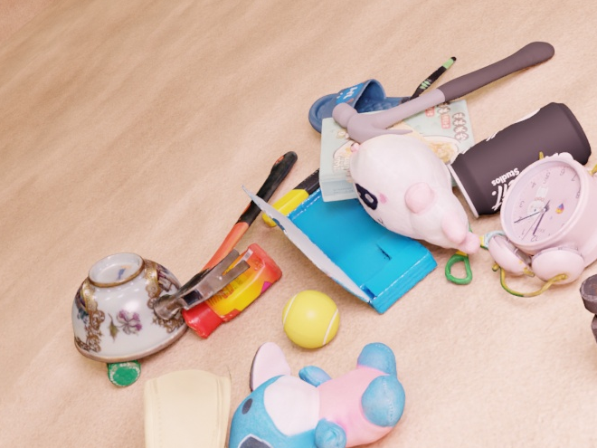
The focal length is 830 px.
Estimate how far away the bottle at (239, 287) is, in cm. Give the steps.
Edge pixels: (194, 332), (270, 256)
Physical size across the view ~ 13.7 cm
Size in the image = sqrt((270 - 194)**2 + (332 - 256)**2) = 107 px
Distance from the camera = focal length * physical size / size in the image = 830 * 13.7 / 107 = 106.3 cm
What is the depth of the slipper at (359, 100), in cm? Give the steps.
Edge pixels: (314, 129), (411, 97)
Physical size across the view ~ 14.6 cm
Size in the image = sqrt((411 - 314)**2 + (129 - 97)**2) = 102 px
Distance from the camera = focal length * physical size / size in the image = 830 * 14.6 / 102 = 118.8 cm
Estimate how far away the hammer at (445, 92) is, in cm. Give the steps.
Edge pixels: (337, 123), (554, 54)
Physical size across the view ~ 29.4 cm
Size in the image = sqrt((554 - 337)**2 + (123 - 54)**2) = 228 px
Distance from the camera = focal length * physical size / size in the image = 830 * 29.4 / 228 = 107.0 cm
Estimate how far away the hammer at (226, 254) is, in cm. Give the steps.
Edge pixels: (297, 155), (158, 318)
Physical size across the view ~ 28.9 cm
Size in the image = sqrt((297 - 158)**2 + (318 - 155)**2) = 214 px
Distance from the camera = focal length * physical size / size in the image = 830 * 28.9 / 214 = 112.1 cm
